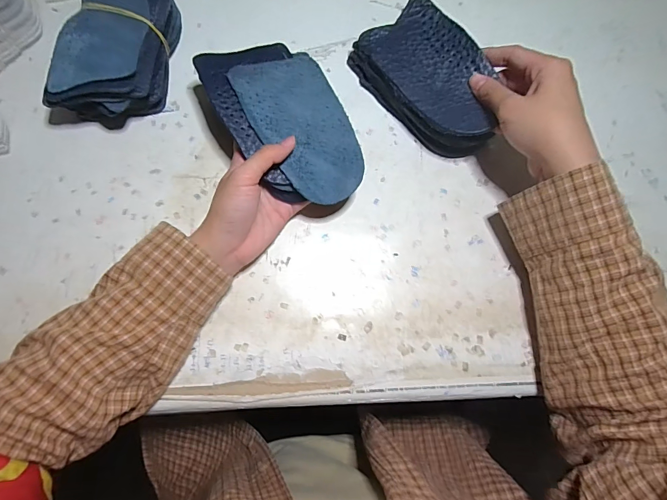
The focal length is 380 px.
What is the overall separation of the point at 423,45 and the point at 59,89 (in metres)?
0.32

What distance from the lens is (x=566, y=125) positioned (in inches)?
11.41

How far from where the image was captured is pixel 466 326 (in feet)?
1.12

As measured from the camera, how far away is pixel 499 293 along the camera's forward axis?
1.150 feet

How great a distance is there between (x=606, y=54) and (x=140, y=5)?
46.8 cm

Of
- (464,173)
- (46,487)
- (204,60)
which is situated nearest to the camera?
(46,487)

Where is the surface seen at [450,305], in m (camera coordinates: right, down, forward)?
(0.101, 0.049, 0.345)

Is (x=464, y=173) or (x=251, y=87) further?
(x=464, y=173)

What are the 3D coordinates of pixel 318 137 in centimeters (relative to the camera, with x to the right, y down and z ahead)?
(-1.4, -9.4, 32.1)

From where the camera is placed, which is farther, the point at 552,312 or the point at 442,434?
the point at 442,434

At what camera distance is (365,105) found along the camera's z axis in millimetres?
386

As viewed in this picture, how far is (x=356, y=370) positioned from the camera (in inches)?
12.79

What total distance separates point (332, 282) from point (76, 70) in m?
0.28

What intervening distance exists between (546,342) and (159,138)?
388 millimetres

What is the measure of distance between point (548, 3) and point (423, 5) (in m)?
0.18

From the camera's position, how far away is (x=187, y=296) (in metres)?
0.28

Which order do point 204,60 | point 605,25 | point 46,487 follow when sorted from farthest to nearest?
point 605,25 > point 204,60 > point 46,487

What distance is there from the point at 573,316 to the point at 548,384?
0.06 meters

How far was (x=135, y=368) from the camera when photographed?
27.3cm

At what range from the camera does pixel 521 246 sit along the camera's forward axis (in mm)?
329

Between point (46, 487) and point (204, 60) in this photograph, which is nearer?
point (46, 487)

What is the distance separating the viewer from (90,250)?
330 millimetres

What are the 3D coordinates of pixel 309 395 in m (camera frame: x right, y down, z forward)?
(-0.022, 0.124, 0.319)
